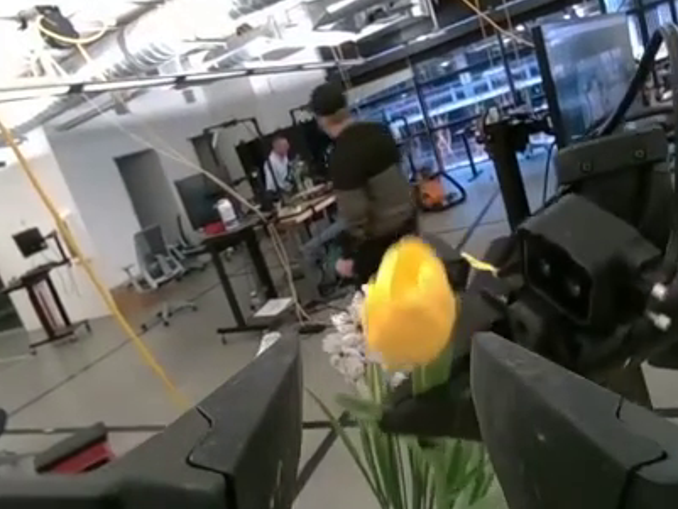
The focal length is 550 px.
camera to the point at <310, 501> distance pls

approx. 2.36 meters

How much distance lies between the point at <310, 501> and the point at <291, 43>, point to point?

approx. 4.41 meters

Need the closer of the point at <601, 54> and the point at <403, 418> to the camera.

the point at <403, 418>

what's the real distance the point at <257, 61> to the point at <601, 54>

approx. 4.85 meters

